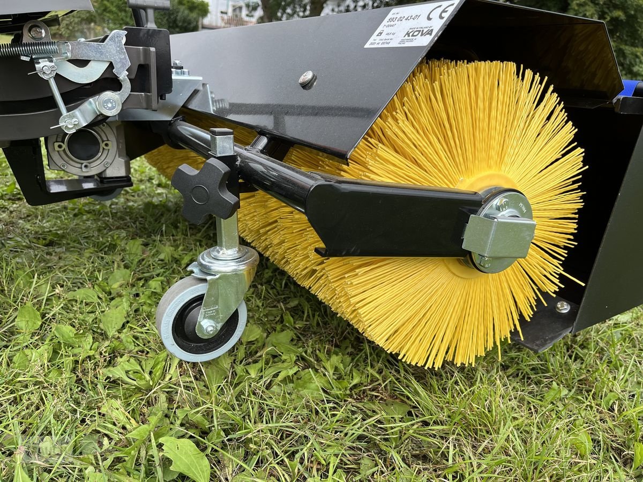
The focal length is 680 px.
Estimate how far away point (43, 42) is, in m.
0.804
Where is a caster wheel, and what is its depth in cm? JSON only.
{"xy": [186, 322], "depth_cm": 83.7}
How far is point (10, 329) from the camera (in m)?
0.973
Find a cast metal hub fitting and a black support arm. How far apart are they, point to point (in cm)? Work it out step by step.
Cast metal hub fitting: at (499, 232), depth ≈ 78.8 cm
Black support arm: at (354, 205), depth ≈ 72.5 cm
Gap in the image plane ≈ 17.3 cm
Depth gap = 78.8 - 72.5 = 6.3 cm
Straight-line distance = √(gap in the image plane² + depth gap²) = √(17.3² + 6.3²) = 18.4 cm
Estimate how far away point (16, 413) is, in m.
0.830
